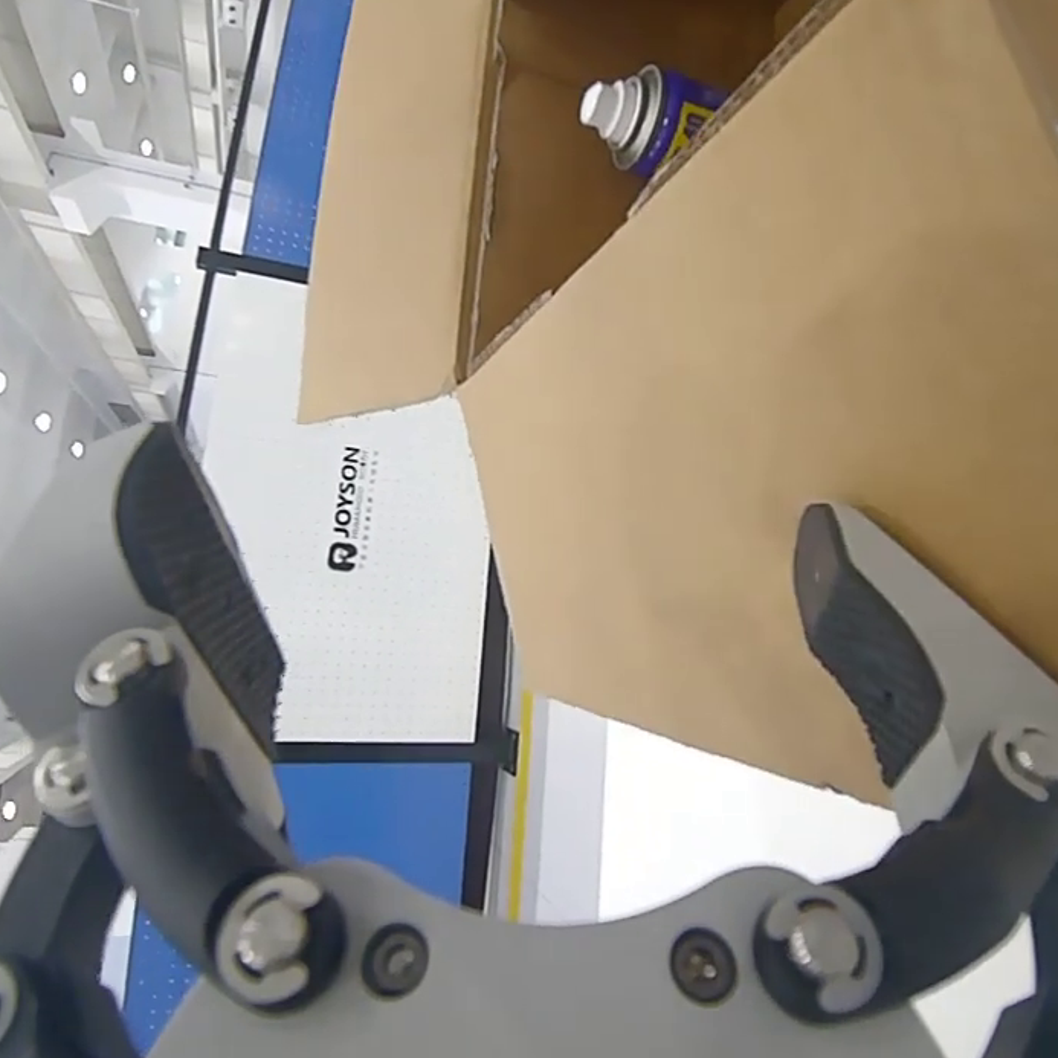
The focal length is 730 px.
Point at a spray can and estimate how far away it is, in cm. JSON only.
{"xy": [645, 115], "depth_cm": 30.9}
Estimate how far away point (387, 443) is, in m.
2.47
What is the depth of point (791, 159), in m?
0.13
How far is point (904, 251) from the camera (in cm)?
11.3
